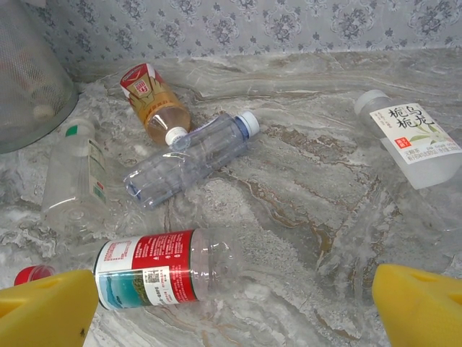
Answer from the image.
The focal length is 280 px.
I need the distance from the fingertips to the plastic bottle located at (x=188, y=265). Answer in inches. Return JSON.

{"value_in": 6.2}

Sideways adjustment for the orange-red square located at (x=401, y=142)? Answer in inches. Return JSON. Use signs: + is right.

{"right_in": 6.7}

Would a 13 inches advance of the TCP along its approach vector fall short of the orange-red square located at (x=401, y=142)? Return JSON.

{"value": false}

